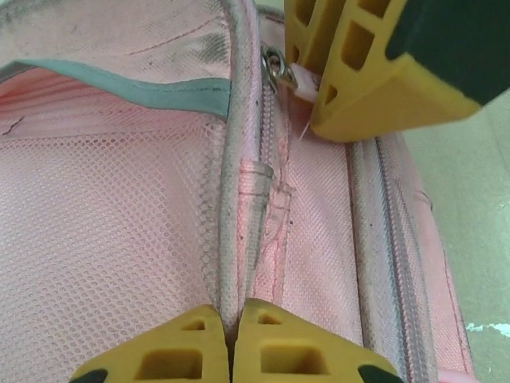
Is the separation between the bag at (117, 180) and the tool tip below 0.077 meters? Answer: Yep.
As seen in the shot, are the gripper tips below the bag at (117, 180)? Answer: Yep.
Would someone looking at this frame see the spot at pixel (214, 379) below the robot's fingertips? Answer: Yep.
